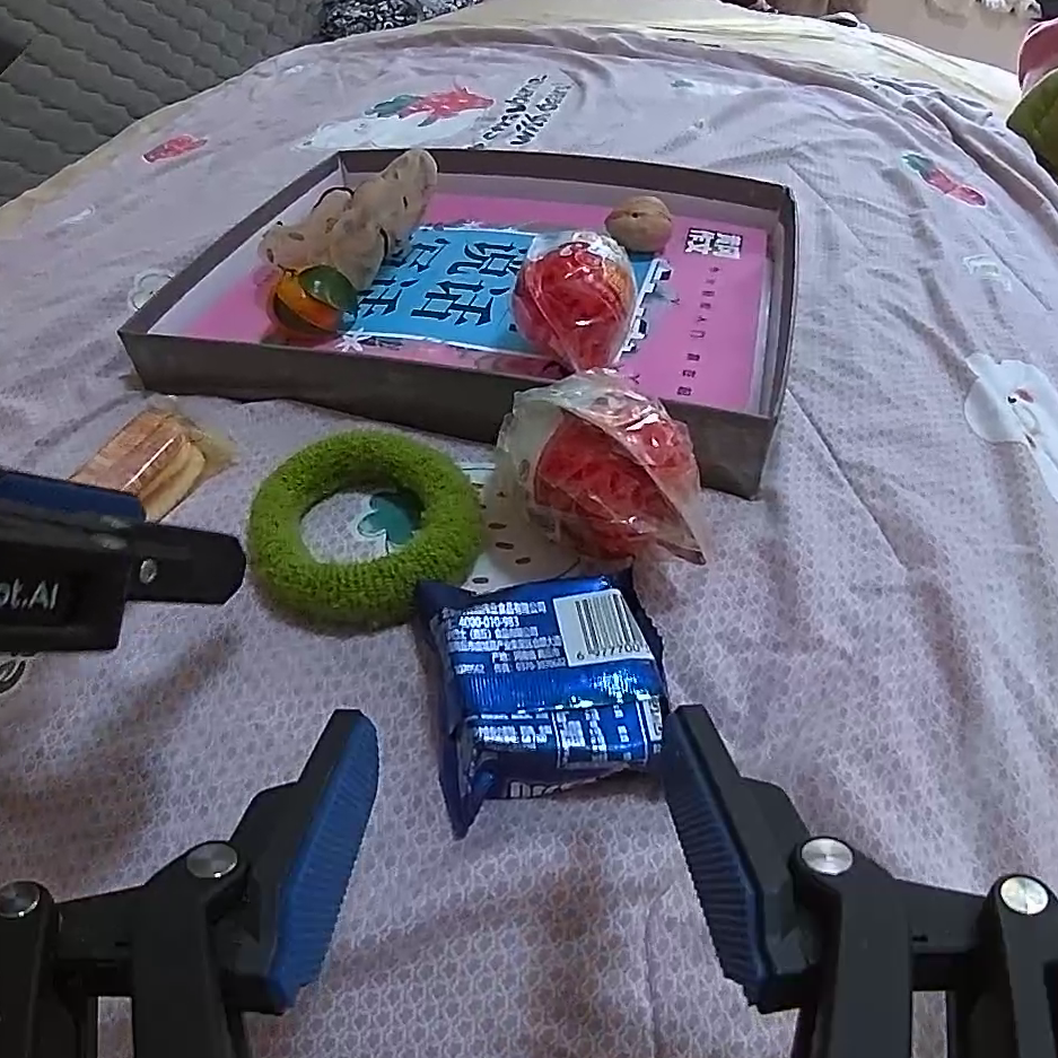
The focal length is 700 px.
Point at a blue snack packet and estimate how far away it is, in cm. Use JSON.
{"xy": [549, 687], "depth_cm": 16.4}
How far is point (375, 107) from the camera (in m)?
0.55
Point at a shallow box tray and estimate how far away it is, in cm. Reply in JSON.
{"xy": [417, 405], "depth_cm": 26.1}
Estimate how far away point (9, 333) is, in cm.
34.7
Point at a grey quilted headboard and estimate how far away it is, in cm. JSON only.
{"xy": [78, 51], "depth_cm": 61.1}
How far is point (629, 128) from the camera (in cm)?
48.4
